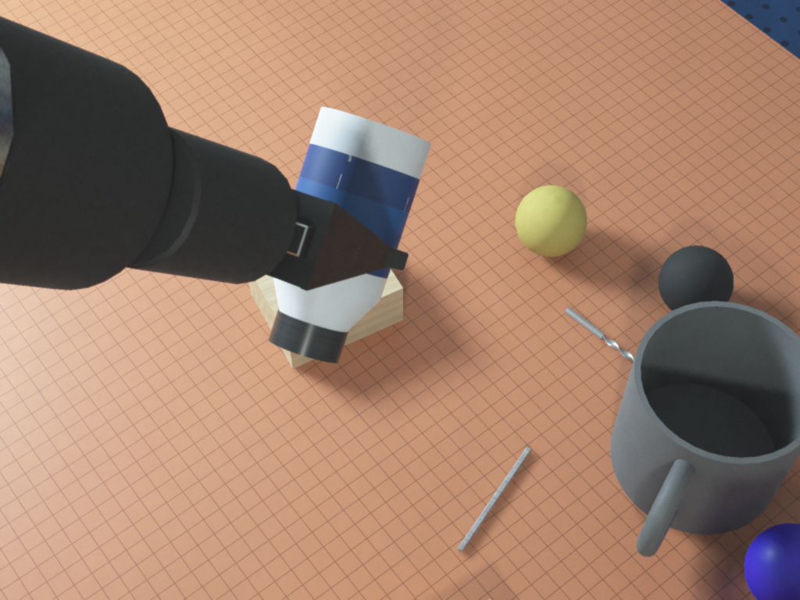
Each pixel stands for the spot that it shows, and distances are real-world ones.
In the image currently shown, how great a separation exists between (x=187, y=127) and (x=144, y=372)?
174 millimetres

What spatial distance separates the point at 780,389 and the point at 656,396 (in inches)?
2.58

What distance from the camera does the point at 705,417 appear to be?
24.80 inches

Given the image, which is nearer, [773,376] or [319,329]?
[319,329]

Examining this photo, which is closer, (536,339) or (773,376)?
(773,376)

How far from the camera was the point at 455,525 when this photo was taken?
1.972 feet

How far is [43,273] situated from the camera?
1.019 ft

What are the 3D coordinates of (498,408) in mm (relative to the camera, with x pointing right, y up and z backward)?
(52, -57, -637)

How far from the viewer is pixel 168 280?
0.683 metres

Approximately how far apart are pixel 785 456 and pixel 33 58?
382 millimetres

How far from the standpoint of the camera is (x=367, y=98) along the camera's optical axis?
0.761m

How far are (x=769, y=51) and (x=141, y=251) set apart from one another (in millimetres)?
564

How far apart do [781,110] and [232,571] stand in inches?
17.12

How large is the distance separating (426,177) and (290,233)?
0.357 m

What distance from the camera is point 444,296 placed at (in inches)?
26.66

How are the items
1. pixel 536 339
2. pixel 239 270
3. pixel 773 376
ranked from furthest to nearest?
pixel 536 339 → pixel 773 376 → pixel 239 270

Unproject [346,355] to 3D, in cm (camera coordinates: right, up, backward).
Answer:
(-2.9, -3.0, -65.6)

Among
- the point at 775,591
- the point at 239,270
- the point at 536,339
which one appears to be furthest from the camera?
the point at 536,339

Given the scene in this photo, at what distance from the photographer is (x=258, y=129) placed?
747 mm

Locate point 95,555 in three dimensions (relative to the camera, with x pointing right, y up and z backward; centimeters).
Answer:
(-14.7, -12.4, -59.2)

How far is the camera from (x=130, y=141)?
311 millimetres

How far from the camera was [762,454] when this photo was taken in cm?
61.8

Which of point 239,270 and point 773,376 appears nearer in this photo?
point 239,270
